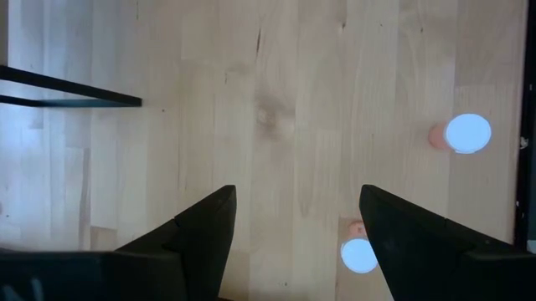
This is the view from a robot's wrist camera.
(1) Robot, is the white cap at pixel (467, 130) under 40 centimeters from your finger tips? Answer yes or no.
Solution: Yes.
